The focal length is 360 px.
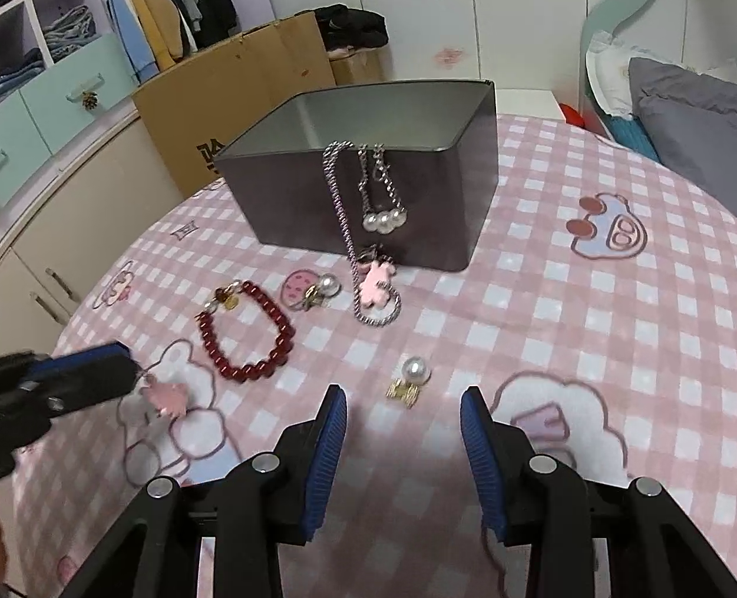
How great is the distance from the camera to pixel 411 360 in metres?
0.149

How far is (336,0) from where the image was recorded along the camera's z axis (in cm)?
99.3

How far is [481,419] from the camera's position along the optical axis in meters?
0.095

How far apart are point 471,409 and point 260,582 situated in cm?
7.7

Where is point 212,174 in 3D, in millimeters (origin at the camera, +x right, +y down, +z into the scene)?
(-426, -335, 887)

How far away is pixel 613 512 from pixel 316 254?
191mm

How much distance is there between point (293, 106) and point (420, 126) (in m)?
0.093

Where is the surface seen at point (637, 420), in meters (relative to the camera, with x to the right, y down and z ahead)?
(0.100, 0.046, 0.105)

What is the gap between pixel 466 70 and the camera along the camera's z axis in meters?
1.114

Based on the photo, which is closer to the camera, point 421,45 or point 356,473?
point 356,473

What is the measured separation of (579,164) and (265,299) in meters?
0.223

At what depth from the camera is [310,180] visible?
170 mm

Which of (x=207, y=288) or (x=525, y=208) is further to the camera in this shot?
(x=207, y=288)

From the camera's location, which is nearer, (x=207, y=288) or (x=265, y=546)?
(x=265, y=546)

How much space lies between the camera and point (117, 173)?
76.6 cm

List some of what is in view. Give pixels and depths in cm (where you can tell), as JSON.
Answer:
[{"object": "silver chain necklaces", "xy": [370, 223]}, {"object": "gold clip", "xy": [412, 378], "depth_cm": 14.4}, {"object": "grey tin box", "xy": [367, 180], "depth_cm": 15.3}, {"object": "pink bear", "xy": [166, 395]}, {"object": "red bead bracelet", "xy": [245, 333]}, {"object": "pink checked tablecloth", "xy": [608, 333], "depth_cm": 13.2}]

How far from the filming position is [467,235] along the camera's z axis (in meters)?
0.165

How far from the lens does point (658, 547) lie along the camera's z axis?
39 mm
